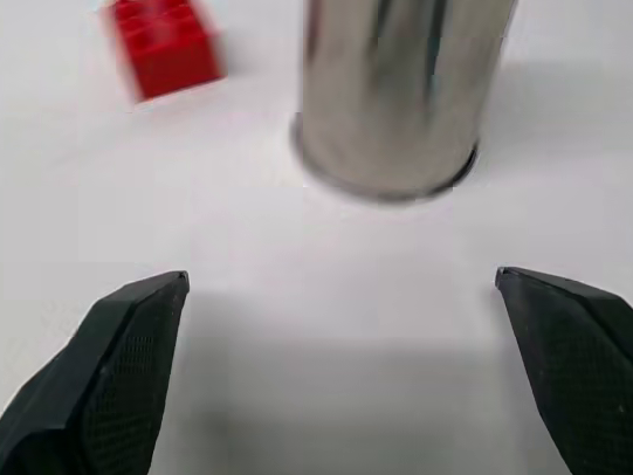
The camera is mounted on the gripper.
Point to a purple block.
Can't see any purple block.
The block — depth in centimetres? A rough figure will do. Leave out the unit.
15
